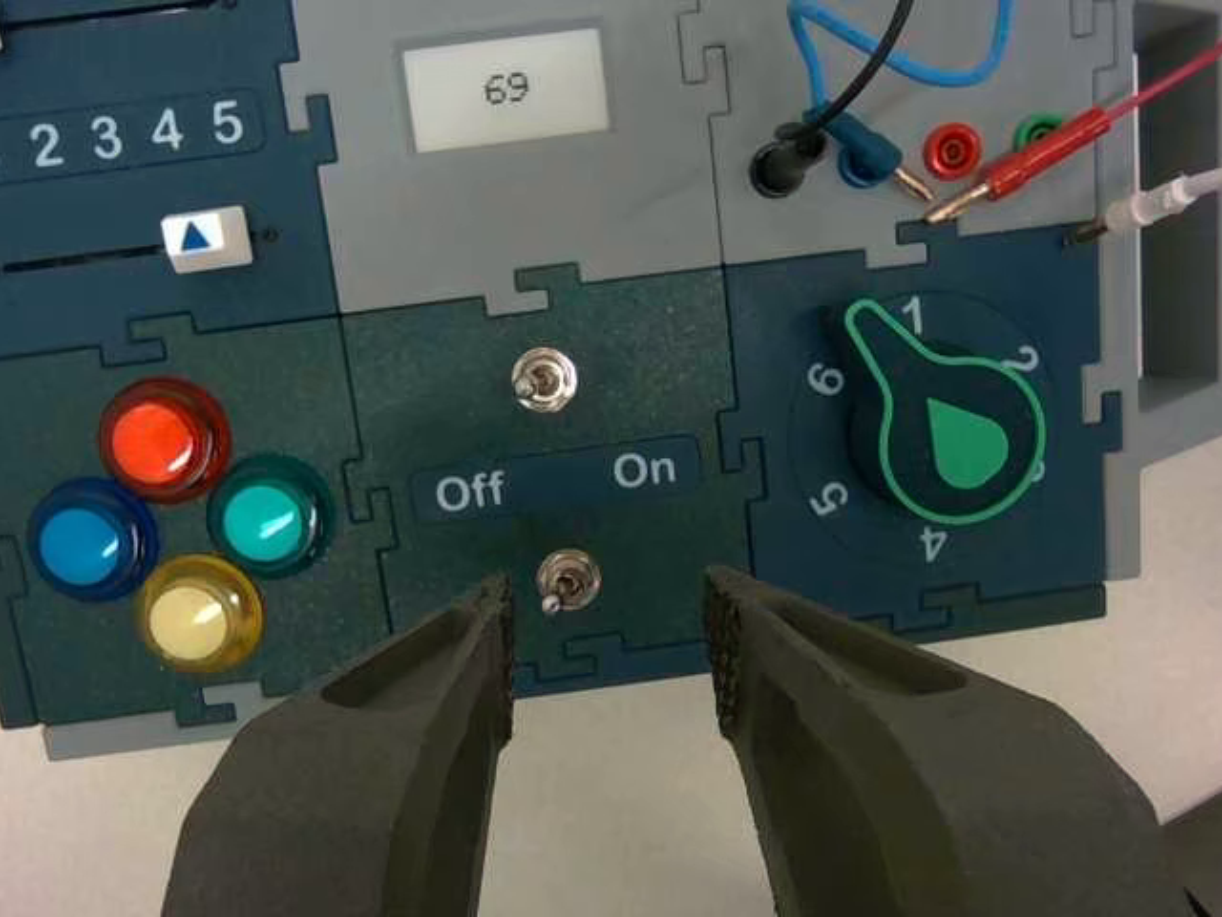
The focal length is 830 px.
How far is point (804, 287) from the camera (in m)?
0.22
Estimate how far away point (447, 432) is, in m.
0.22
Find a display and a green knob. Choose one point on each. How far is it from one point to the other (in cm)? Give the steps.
Display: pixel (508, 88), depth ≈ 20.6 cm
Green knob: pixel (940, 430), depth ≈ 20.3 cm
Difference across the image ≈ 13.7 cm
Depth difference = 20.6 - 20.3 = 0.3 cm
Distance = √(difference across the image² + depth difference²) = √(13.7² + 0.3²) = 13.7 cm
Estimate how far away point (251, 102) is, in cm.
20.2
